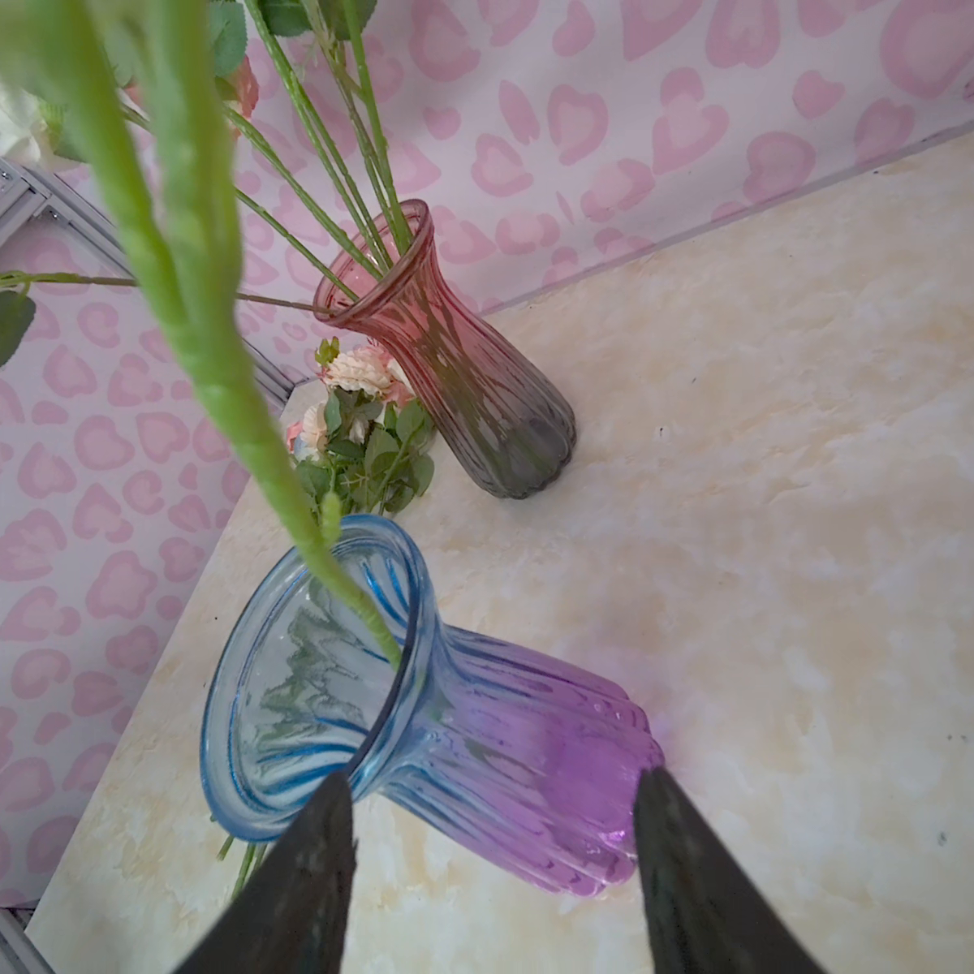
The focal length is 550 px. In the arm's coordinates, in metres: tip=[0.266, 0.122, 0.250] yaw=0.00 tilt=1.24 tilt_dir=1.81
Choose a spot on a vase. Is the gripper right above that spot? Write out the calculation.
Vase: pixel (503, 742)
Going straight down, the gripper lands at: (785, 903)
Offset right in the image ≈ -0.060 m
Offset up in the image ≈ 0.043 m
Image right, in the arm's axes = (cos(yaw), sin(yaw)) = (cos(0.00), sin(0.00)) = (1.000, 0.000)
Image up, in the arm's axes = (-sin(yaw), cos(yaw)) = (0.000, 1.000)
Move = offset right × image right + offset up × image up = -0.060 × (1.000, 0.000) + 0.043 × (0.000, 1.000) = (-0.060, 0.043) m
Target = tip + move = (0.266, 0.122) + (-0.060, 0.043) = (0.206, 0.165) m
Distance to move = √((-0.060)² + 0.043²) = 0.074 m
Lined up (within 0.02 m)? 0.074 ≥ 0.02, so no
